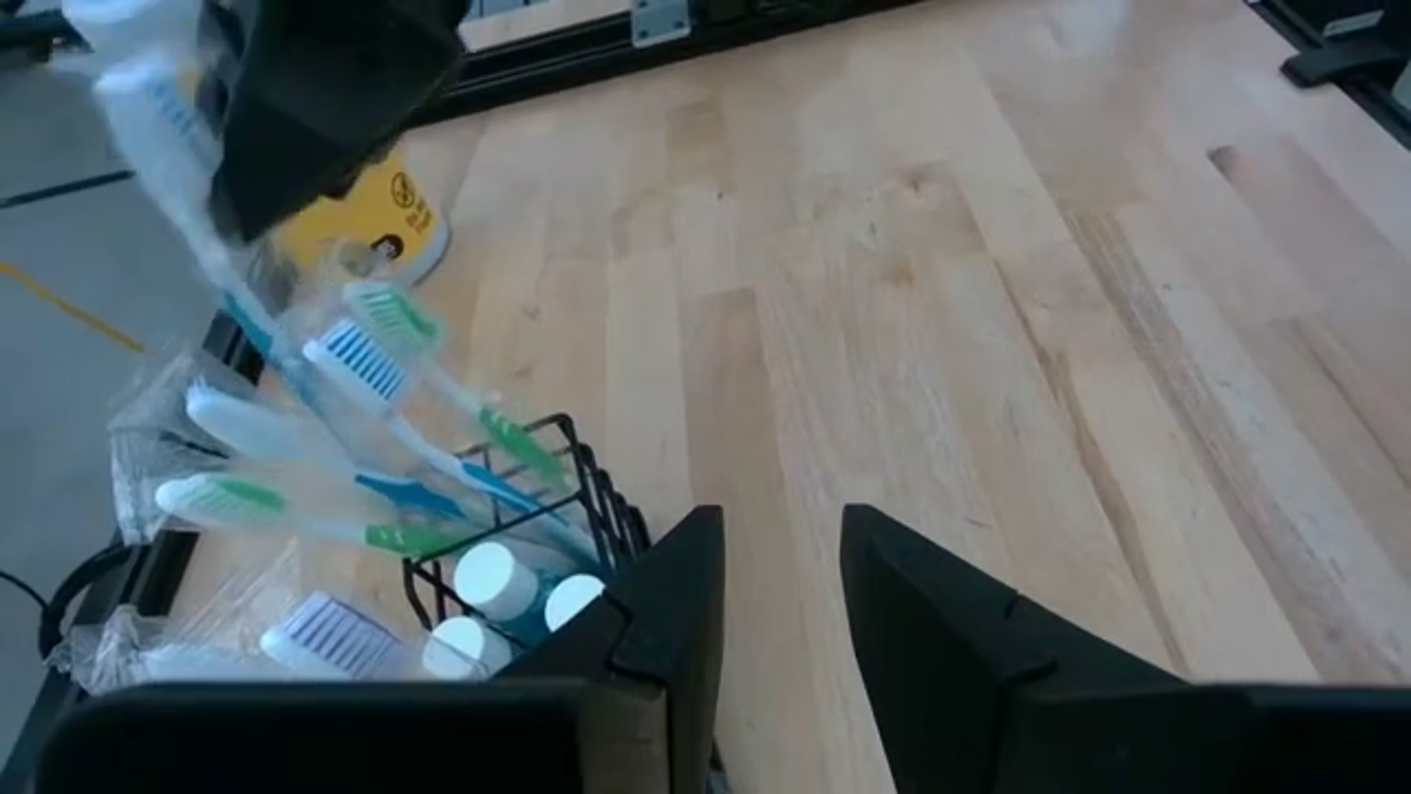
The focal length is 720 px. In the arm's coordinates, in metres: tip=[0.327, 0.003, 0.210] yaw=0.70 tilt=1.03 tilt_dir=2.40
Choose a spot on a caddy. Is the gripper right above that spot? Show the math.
Caddy: at (587, 499)
Where the gripper would land: (856, 793)
Offset right in the image ≈ -0.085 m
Offset up in the image ≈ 0.087 m
Image right, in the arm's axes = (cos(yaw), sin(yaw)) = (cos(0.70), sin(0.70)) = (0.765, 0.644)
Image up, in the arm's axes = (-sin(yaw), cos(yaw)) = (-0.644, 0.765)
Move = offset right × image right + offset up × image up = -0.085 × (0.765, 0.644) + 0.087 × (-0.644, 0.765) = (-0.121, 0.012) m
Target = tip + move = (0.327, 0.003) + (-0.121, 0.012) = (0.206, 0.015) m
Distance to move = √((-0.121)² + 0.012²) = 0.122 m
Lined up (within 0.02 m)? 0.122 ≥ 0.02, so no
